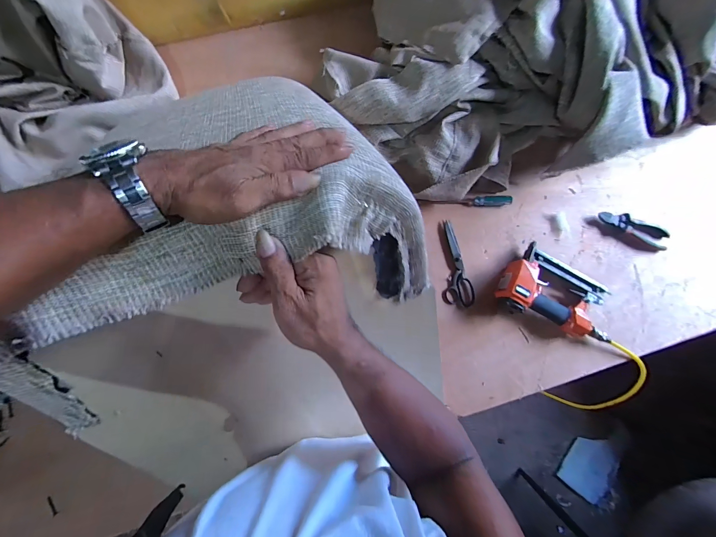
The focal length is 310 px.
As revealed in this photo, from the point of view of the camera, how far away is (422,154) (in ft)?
2.155

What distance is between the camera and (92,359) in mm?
325

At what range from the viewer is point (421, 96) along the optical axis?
0.609 metres

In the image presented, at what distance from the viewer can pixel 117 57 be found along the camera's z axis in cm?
62.4

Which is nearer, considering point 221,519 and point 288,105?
point 221,519

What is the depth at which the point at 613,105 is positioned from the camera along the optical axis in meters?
0.560

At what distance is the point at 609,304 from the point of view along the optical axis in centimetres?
69.5

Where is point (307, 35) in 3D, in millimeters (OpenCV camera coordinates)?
(-120, -558, 744)

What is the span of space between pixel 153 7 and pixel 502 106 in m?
0.769

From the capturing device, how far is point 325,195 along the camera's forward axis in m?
0.275

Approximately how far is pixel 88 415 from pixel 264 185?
0.355 metres

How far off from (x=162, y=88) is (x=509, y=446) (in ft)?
5.373

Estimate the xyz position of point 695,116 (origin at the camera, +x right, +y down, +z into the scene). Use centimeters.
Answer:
(79.4, -35.9, 72.9)

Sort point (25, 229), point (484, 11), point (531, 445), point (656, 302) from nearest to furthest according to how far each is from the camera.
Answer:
1. point (25, 229)
2. point (484, 11)
3. point (656, 302)
4. point (531, 445)

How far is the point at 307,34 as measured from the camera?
0.744 metres

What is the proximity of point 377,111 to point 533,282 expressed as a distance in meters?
0.469

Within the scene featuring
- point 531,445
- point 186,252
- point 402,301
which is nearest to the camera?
point 186,252

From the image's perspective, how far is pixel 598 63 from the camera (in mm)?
551

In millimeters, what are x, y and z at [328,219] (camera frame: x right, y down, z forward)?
(-25, -42, 268)

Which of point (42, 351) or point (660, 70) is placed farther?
point (660, 70)

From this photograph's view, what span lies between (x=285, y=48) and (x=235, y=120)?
477 mm

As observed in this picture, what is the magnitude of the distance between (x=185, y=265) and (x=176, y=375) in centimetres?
16.4

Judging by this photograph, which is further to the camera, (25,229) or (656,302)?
(656,302)
